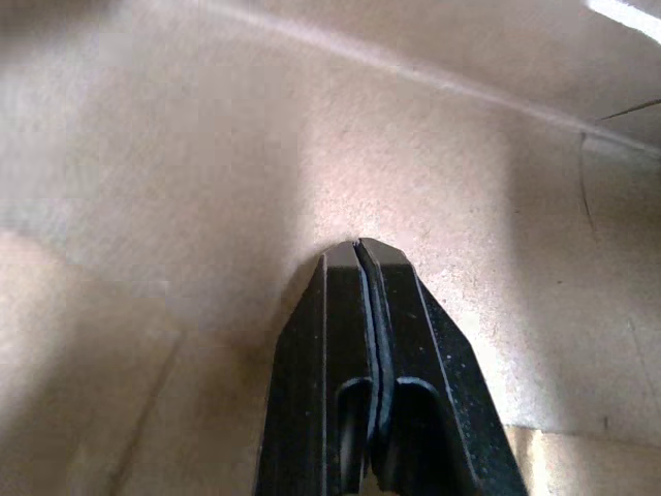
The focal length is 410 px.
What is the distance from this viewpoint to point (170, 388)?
0.075 m

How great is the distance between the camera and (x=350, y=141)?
0.110m

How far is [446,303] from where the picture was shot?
103 mm

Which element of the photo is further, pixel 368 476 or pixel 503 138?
pixel 503 138

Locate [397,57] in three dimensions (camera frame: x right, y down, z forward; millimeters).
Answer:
(22, -59, 127)

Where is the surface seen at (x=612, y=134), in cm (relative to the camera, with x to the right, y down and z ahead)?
(10.1, -3.9, 14.1)

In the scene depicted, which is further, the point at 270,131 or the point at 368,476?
the point at 270,131

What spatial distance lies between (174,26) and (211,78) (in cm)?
1.9

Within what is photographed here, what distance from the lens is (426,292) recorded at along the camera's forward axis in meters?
0.073

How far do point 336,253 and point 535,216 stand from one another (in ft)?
0.239

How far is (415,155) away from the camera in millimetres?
116

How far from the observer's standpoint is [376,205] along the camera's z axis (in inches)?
4.20

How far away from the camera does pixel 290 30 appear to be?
115mm

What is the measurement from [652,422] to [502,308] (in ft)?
0.161

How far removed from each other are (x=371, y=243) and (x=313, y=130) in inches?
1.42

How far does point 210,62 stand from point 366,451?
0.097 meters

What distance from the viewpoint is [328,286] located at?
72 millimetres

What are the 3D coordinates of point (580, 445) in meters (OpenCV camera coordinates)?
(0.062, 0.049, 0.098)

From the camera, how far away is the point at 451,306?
103 millimetres
